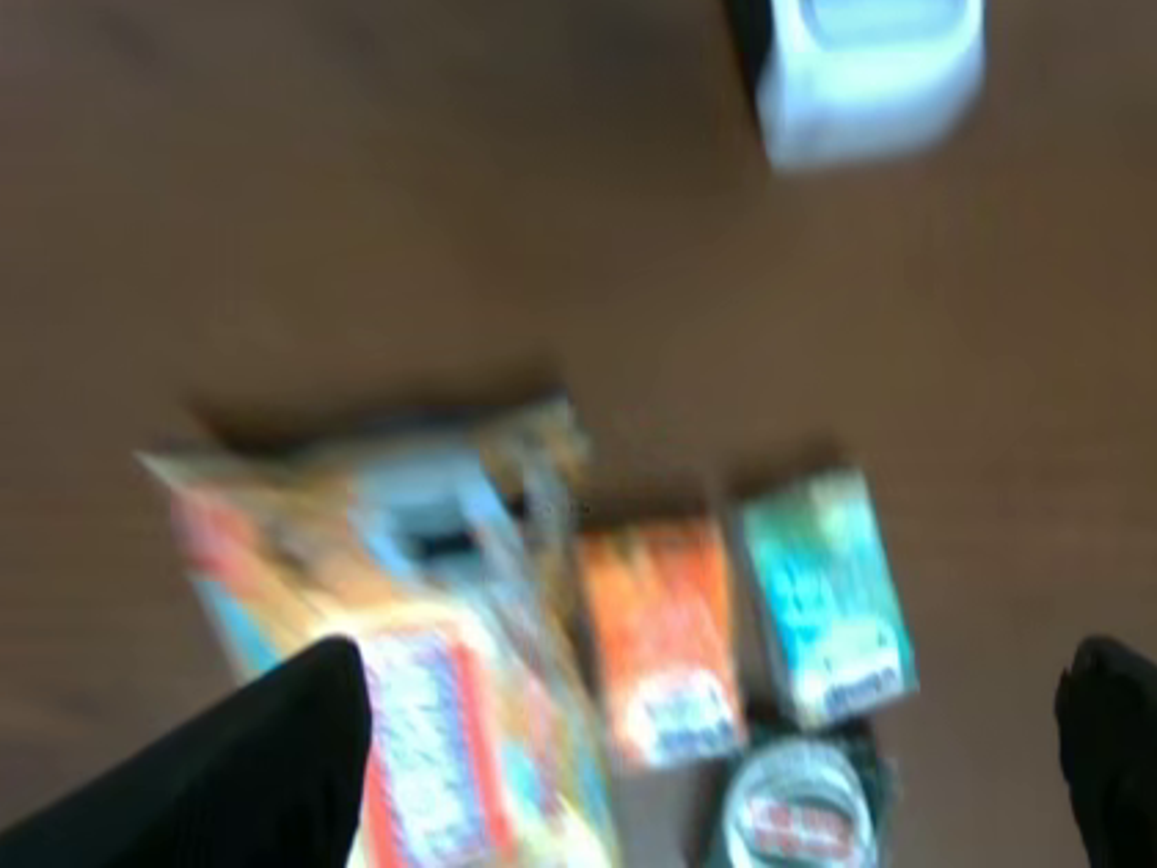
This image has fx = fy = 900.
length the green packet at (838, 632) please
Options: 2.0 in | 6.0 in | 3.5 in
3.5 in
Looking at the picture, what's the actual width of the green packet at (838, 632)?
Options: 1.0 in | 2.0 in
2.0 in
